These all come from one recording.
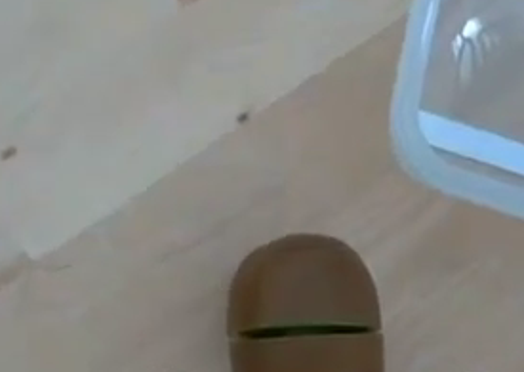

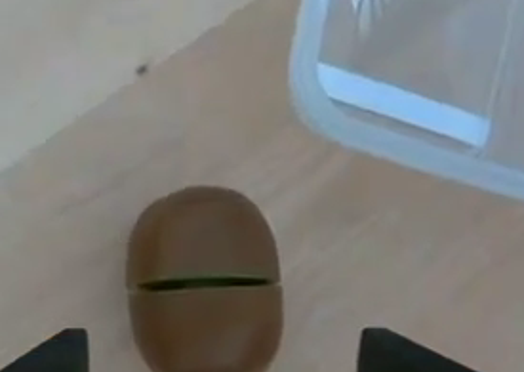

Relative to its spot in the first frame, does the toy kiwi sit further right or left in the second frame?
Left.

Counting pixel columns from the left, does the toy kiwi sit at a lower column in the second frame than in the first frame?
Yes.

